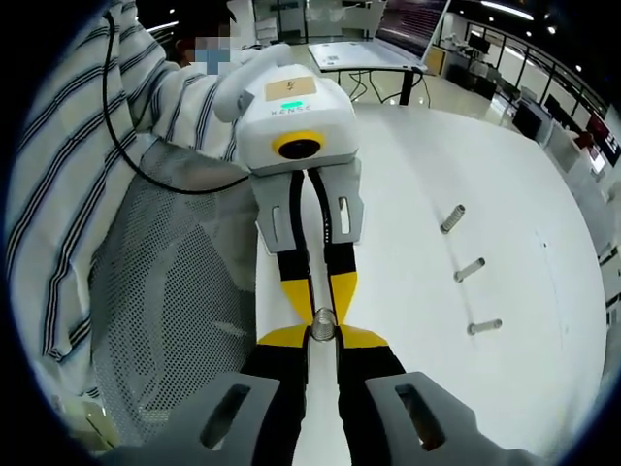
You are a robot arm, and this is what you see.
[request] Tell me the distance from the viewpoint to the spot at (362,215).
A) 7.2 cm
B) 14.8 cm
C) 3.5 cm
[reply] B)
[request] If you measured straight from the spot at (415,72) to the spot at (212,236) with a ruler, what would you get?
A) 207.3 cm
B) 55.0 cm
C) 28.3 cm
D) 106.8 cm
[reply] B)
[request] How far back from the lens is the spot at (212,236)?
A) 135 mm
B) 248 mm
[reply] B)
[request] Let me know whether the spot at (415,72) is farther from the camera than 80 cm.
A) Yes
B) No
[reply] B)
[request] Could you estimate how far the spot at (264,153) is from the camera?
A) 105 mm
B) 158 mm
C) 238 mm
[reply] A)
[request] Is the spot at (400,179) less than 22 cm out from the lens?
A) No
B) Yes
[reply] A)
